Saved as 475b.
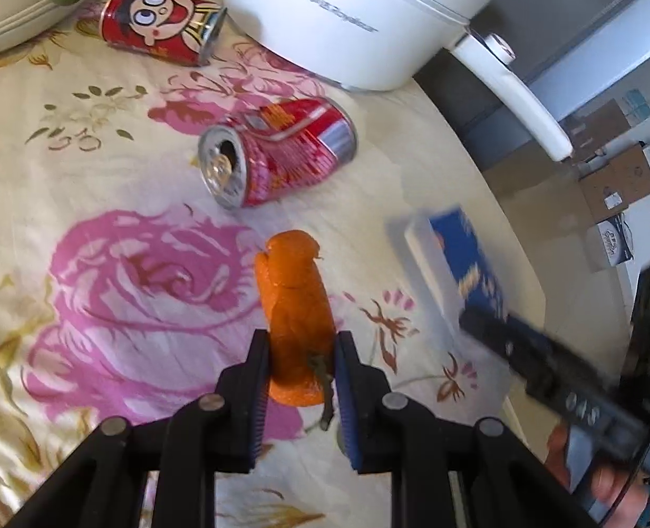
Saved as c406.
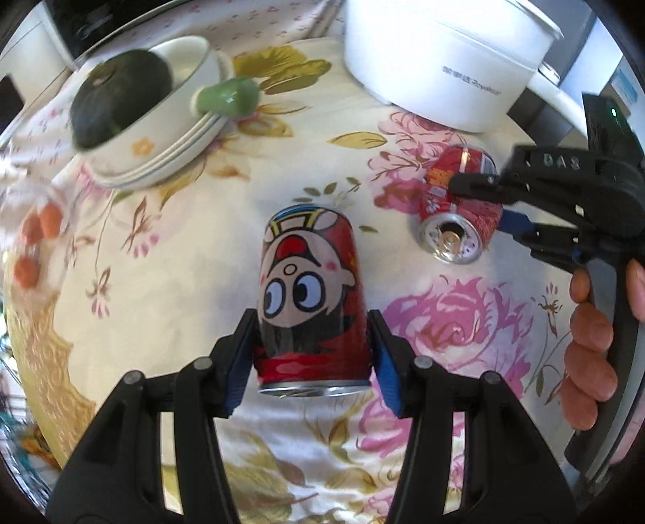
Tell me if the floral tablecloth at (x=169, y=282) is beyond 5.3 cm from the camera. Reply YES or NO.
YES
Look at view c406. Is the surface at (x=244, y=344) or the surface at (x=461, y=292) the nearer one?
The surface at (x=244, y=344) is closer.
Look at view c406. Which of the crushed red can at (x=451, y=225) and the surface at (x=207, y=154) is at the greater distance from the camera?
The surface at (x=207, y=154) is farther.
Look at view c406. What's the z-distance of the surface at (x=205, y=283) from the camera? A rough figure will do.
Its depth is about 13 cm.
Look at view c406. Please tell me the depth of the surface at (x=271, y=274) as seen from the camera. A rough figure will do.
About 10 cm.
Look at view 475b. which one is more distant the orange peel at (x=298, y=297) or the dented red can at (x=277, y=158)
The dented red can, it's more distant.
